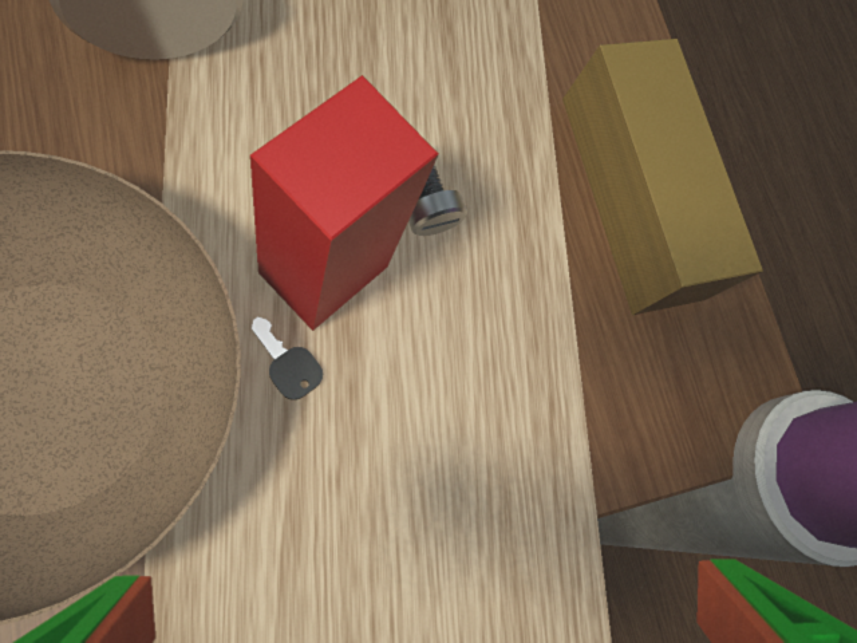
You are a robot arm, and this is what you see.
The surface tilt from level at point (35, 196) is 62°.
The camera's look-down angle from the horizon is 70°.
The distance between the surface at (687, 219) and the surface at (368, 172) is 184 millimetres.
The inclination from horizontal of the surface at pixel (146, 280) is 46°.
